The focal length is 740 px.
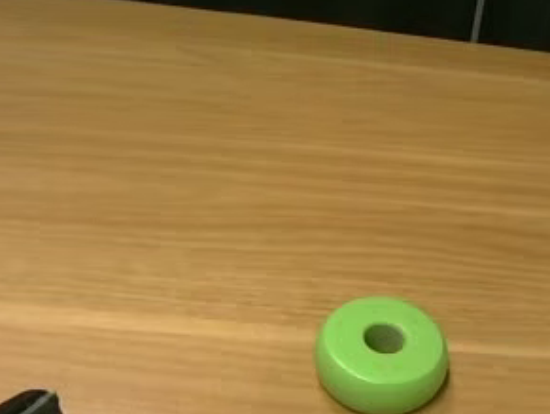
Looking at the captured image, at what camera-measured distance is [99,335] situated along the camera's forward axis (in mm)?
314

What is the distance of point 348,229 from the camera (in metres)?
0.378

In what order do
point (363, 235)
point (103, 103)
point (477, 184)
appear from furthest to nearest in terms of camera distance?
point (103, 103)
point (477, 184)
point (363, 235)

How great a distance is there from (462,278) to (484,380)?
0.064 m

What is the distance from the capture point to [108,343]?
311mm

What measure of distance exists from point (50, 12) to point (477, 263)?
0.386 m

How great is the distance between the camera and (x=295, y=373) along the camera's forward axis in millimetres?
299

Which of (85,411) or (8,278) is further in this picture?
(8,278)

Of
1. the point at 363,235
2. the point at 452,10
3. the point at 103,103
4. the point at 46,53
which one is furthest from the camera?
the point at 452,10

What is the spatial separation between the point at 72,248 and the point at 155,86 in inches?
6.61

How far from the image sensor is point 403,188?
1.347ft

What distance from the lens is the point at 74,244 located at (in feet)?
1.183

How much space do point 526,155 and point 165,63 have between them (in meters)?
0.251

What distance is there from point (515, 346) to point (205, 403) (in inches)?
5.22

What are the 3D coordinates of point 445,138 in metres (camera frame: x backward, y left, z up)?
(-0.461, -0.108, 0.043)

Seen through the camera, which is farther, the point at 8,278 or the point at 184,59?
the point at 184,59

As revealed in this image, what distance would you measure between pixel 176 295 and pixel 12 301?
0.214 feet

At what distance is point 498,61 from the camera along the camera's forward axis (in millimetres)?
568

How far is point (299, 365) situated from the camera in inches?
11.92

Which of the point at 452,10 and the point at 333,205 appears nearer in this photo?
the point at 333,205

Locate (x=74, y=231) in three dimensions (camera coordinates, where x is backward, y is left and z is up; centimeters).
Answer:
(-36.8, 9.2, -1.1)

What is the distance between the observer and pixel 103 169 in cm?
41.2

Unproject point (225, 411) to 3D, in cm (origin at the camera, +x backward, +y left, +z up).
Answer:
(-28.4, 1.7, -7.6)
